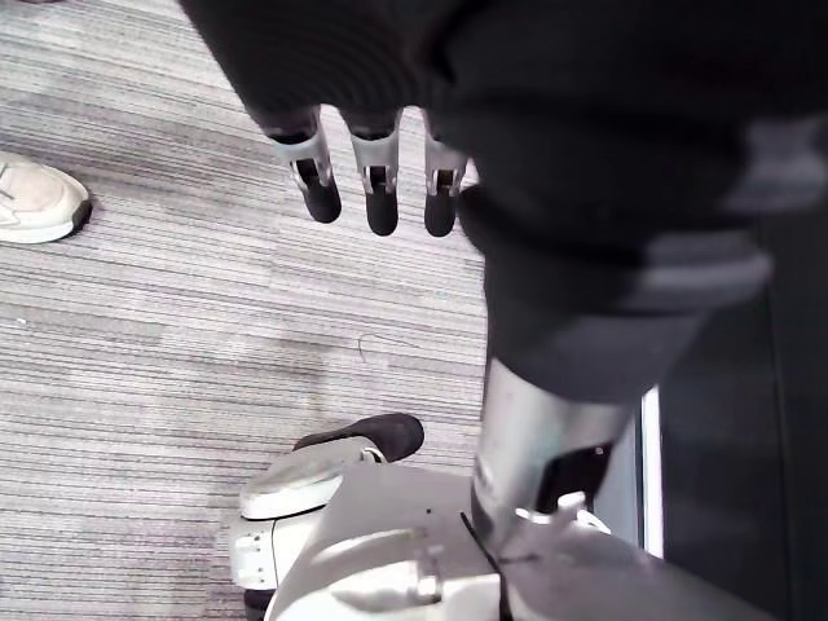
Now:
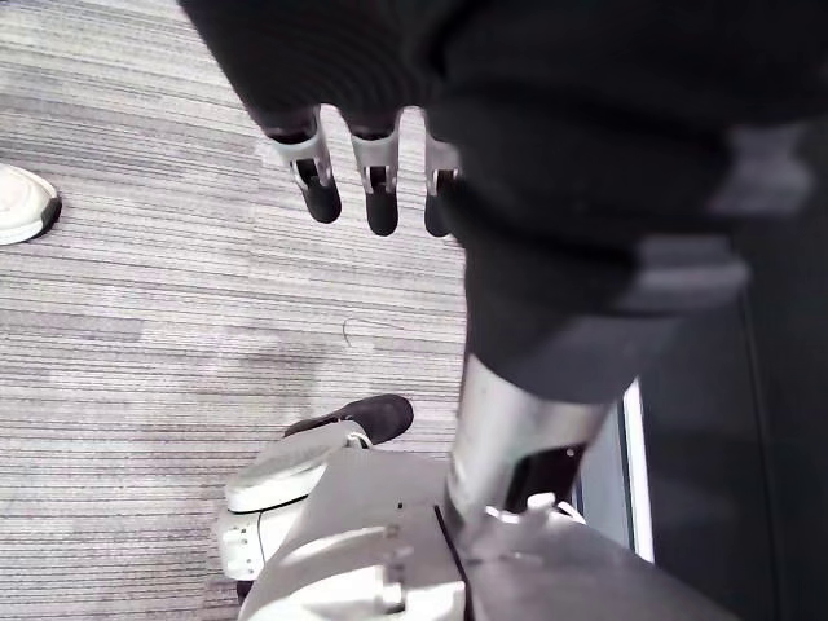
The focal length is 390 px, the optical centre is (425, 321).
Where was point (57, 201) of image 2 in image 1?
[88, 203]
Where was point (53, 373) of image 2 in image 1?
[74, 372]
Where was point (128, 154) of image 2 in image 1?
[160, 160]
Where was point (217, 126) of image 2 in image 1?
[249, 135]
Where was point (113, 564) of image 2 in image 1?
[118, 566]
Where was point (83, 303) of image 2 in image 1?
[107, 305]
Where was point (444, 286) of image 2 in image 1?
[463, 306]
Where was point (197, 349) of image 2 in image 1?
[214, 357]
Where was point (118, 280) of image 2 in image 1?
[142, 283]
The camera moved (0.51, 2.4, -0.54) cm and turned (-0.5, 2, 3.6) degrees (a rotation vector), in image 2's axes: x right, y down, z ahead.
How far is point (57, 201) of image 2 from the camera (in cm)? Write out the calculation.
Same point in image 1: (88, 203)
Lens distortion: small
Without the rotation = (88, 203) rotated by (0.5, -2, -3.6) degrees = (55, 218)
Shift in y = 218 − 201 = 17 px
Pixels from centre = 218 − 321 = -103 px
Depth = (focal length × move down − pixels from centre × move ahead) / shift = (390 × 2.4 − (-103) × (-0.54)) / 17 = (936 − 55.62) / 17 = 880.38 / 17 = 51.8 cm
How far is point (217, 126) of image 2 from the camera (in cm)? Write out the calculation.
Same point in image 1: (249, 135)
Lens distortion: small
Without the rotation = (249, 135) rotated by (0.5, -2, -3.6) degrees = (220, 140)
Shift in y = 140 − 126 = 14 px
Pixels from centre = 140 − 321 = -181 px
Depth = (focal length × move down − pixels from centre × move ahead) / shift = (390 × 2.4 − (-181) × (-0.54)) / 14 = (936 − 97.74) / 14 = 838.26 / 14 = 59.9 cm
